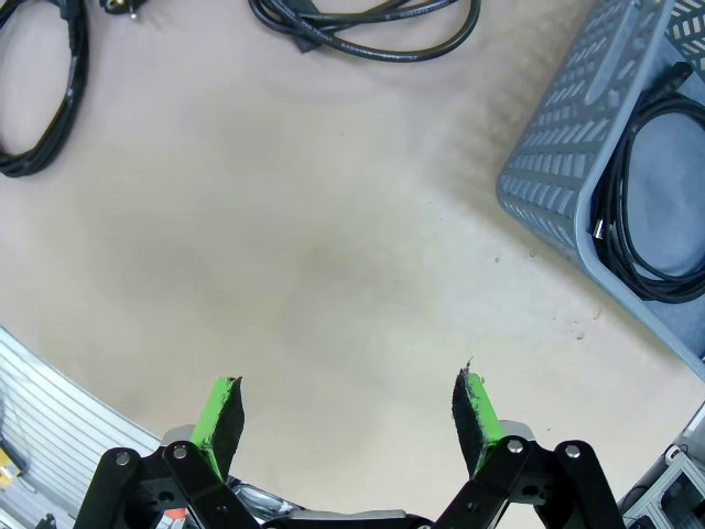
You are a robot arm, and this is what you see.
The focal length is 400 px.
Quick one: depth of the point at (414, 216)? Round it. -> ~10 inches
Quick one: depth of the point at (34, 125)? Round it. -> ~9 inches
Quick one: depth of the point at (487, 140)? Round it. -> ~9 inches
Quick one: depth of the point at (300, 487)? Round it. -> ~13 inches
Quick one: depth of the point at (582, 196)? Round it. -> ~5 inches
